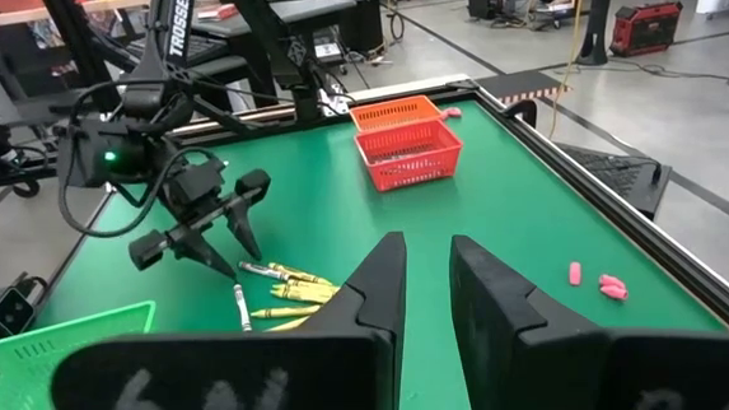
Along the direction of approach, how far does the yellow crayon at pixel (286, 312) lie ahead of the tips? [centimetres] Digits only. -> 27.7
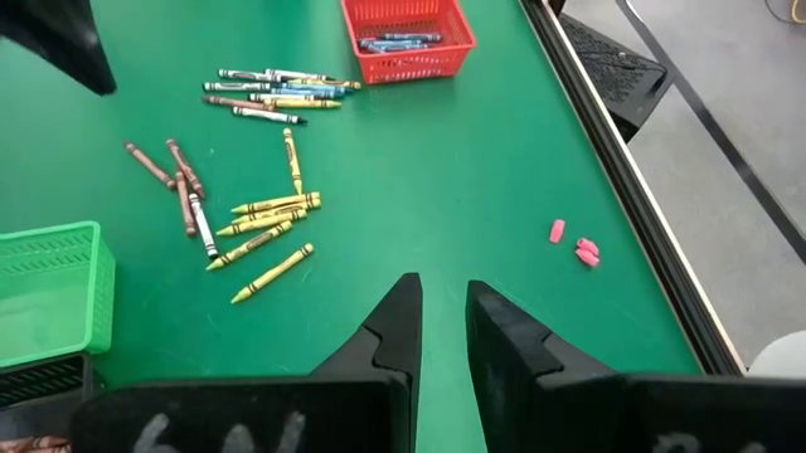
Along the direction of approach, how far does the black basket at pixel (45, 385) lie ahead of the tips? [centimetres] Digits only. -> 15.6
